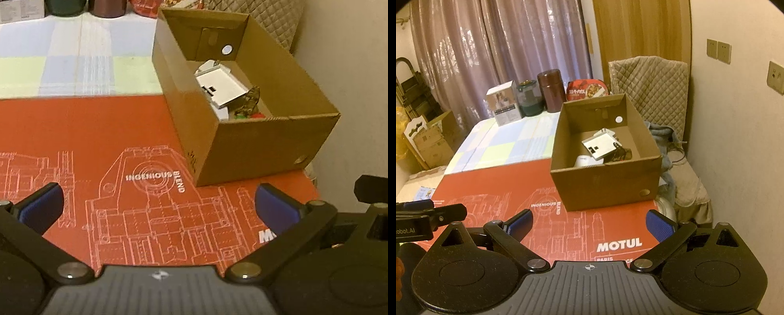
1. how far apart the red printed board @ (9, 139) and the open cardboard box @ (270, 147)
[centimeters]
39.2
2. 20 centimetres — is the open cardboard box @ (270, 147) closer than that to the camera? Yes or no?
No.
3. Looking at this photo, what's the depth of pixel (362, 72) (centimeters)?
83.2
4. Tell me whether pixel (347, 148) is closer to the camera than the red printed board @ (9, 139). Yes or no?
No.
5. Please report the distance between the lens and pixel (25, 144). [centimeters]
40.2
